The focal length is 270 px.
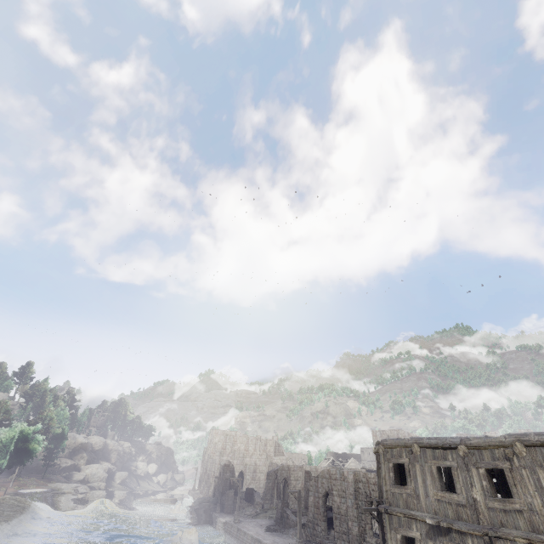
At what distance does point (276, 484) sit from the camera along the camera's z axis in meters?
48.7

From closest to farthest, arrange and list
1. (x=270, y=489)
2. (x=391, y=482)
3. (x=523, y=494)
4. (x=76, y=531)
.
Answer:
(x=523, y=494), (x=391, y=482), (x=76, y=531), (x=270, y=489)

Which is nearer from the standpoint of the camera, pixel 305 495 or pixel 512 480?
pixel 512 480

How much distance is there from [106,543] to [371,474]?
107 feet

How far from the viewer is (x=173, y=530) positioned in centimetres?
3928

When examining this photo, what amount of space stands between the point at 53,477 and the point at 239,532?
5992cm

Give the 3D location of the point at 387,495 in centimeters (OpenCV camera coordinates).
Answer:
(587, 1137, 1386)

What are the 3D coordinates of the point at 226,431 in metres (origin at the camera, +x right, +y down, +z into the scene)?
(-11.32, 39.66, 67.69)

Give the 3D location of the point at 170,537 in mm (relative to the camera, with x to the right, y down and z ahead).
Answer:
(-12347, 32288, 33062)

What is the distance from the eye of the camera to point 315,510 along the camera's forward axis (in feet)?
102

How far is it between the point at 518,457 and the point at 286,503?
36.5 meters

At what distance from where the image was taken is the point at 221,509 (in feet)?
152

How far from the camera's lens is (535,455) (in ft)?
32.4

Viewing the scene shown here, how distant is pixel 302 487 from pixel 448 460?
4890cm

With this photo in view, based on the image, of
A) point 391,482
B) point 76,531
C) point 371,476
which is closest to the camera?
point 391,482

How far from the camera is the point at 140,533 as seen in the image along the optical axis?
3725 cm

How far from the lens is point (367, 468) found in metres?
44.0

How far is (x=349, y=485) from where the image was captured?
91.7ft

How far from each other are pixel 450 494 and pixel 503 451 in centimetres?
297

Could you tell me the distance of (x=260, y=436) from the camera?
7781 centimetres

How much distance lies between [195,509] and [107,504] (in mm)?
17748

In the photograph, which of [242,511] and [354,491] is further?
[242,511]

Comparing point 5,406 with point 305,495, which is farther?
point 5,406
